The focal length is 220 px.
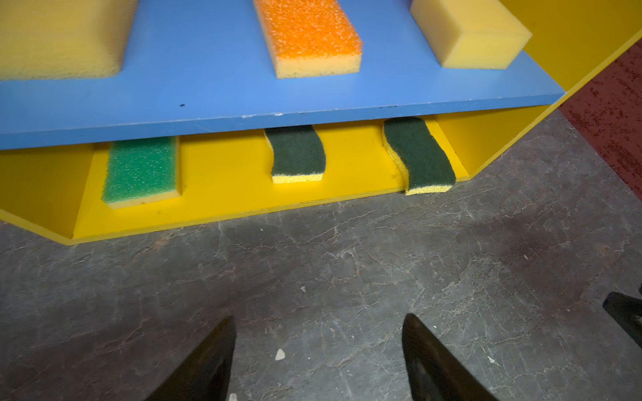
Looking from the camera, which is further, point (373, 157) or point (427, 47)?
point (373, 157)

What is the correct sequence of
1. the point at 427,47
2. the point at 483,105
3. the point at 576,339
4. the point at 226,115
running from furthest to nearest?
the point at 576,339
the point at 427,47
the point at 483,105
the point at 226,115

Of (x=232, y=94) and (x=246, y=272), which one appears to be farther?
(x=246, y=272)

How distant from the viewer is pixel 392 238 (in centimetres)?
28.5

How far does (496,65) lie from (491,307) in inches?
9.53

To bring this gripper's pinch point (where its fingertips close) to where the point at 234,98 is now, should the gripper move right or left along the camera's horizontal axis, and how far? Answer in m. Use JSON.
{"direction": "left", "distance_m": 0.059}

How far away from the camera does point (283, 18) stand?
0.176 metres

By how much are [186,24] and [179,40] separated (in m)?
0.023

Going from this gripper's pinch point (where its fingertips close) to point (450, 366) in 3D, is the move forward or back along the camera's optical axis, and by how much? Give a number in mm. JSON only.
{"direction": "back", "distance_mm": 28}

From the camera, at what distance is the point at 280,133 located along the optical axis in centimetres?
29.2

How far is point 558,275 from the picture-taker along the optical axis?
28.9cm

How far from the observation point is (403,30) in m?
0.231

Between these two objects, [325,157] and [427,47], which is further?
[325,157]

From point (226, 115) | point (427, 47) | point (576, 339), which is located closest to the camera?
point (226, 115)

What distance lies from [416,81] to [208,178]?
0.798 feet

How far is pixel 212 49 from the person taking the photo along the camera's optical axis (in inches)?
7.11

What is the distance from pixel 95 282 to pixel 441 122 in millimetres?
486

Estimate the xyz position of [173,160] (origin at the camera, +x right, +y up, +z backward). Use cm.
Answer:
(-16.6, 4.1, -25.9)

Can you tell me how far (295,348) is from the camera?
21.8 cm

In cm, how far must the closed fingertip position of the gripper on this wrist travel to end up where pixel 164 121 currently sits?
14.5

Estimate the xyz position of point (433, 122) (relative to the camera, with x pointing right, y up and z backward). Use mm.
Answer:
(191, 119, -376)

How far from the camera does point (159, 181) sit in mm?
244

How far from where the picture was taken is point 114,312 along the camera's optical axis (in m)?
0.213

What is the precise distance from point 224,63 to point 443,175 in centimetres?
27.4

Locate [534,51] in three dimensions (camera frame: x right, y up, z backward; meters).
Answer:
(0.228, 0.146, -0.238)

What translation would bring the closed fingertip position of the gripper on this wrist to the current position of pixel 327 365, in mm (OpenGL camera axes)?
(8, -98, -120)

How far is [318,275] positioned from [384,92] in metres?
0.183
